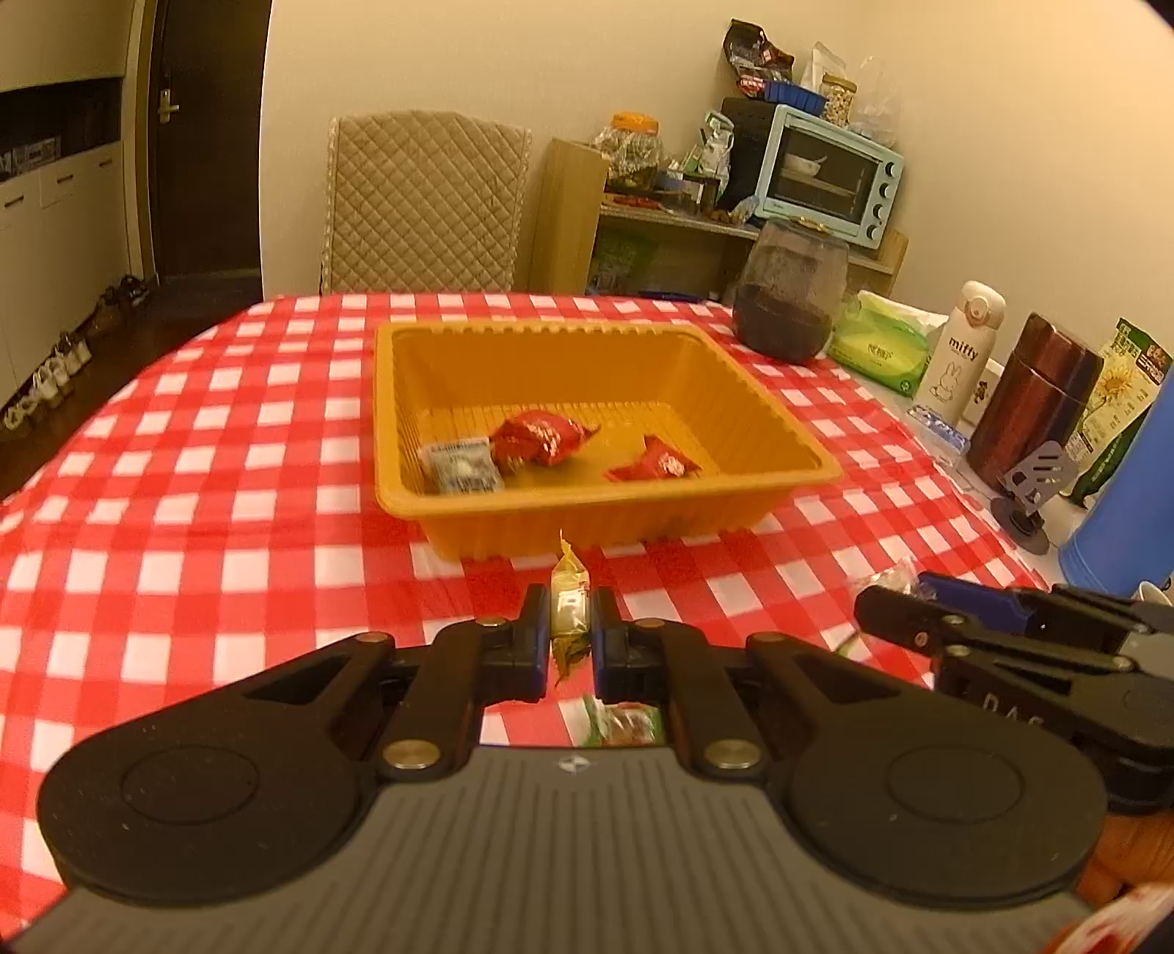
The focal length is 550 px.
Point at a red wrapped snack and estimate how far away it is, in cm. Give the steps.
Location: (540, 437)
Endpoints: (491, 444), (595, 431)
Span in pixels = √((595 - 491)² + (444 - 431)²) = 105 px
Real span ≈ 7.4 cm
Distance = focal length · real span / span in pixels = 550 · 7.4 / 105 = 38.8 cm
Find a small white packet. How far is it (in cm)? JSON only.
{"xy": [461, 465], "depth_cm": 33.2}
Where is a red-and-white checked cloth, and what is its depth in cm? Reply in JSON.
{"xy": [219, 529], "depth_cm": 27.9}
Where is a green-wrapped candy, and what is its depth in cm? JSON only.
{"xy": [624, 722], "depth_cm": 22.6}
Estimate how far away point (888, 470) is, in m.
0.460
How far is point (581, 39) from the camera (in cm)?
107.5
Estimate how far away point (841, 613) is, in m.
0.314
